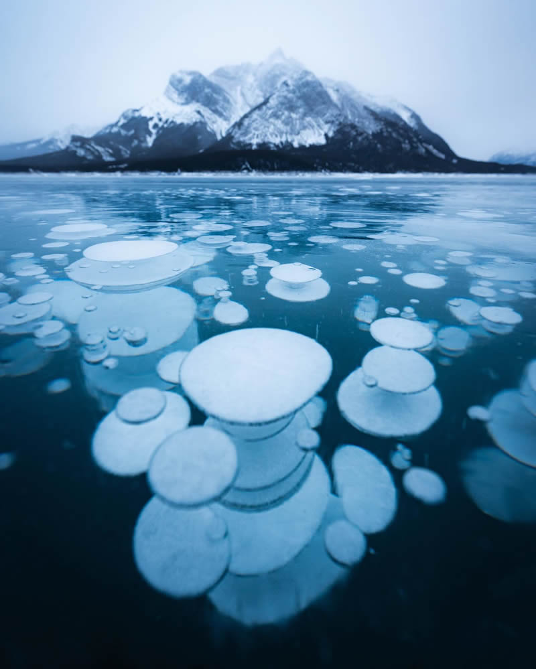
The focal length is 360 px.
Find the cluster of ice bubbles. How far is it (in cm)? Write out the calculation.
Location: (247, 478)
Opposite edges: (161, 365), (330, 585)
Apparent span = sqrt((330 - 161)**2 + (585 - 365)**2) = 277 px
True span ~ 60.0 cm
Depth = focal length * true span / apparent span = 360 * 60.0 / 277 = 78.0 cm
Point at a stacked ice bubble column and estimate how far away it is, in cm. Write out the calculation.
Location: (131, 313)
Opposite edges: (111, 407), (142, 241)
Apparent span = sqrt((142 - 111)**2 + (407 - 241)**2) = 169 px
True span ~ 68.9 cm
Depth = focal length * true span / apparent span = 360 * 68.9 / 169 = 146.8 cm
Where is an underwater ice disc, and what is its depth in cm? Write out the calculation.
Location: (255, 374)
Opposite edges: (181, 381), (330, 366)
Apparent span = sqrt((330 - 181)**2 + (381 - 366)**2) = 150 px
True span ~ 38.6 cm
Depth = focal length * true span / apparent span = 360 * 38.6 / 150 = 92.6 cm
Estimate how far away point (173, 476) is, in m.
0.702
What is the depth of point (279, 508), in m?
0.764
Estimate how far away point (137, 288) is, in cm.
169.7
